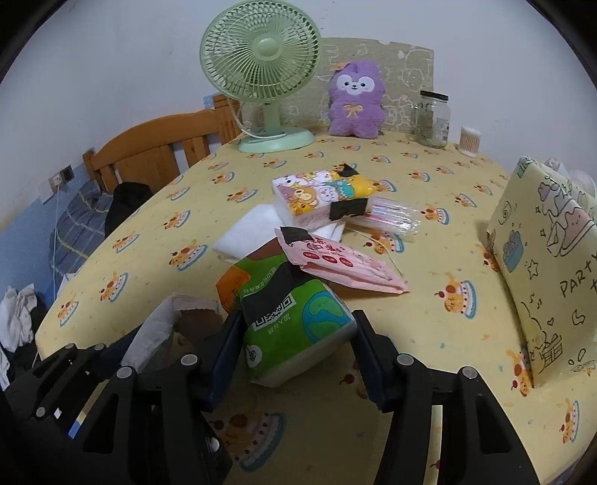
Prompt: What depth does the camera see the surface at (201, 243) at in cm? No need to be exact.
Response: 21

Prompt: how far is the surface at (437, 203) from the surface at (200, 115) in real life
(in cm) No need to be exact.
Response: 69

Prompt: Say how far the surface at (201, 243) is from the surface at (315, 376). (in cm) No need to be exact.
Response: 16

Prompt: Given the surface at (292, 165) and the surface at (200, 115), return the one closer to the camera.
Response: surface at (292, 165)

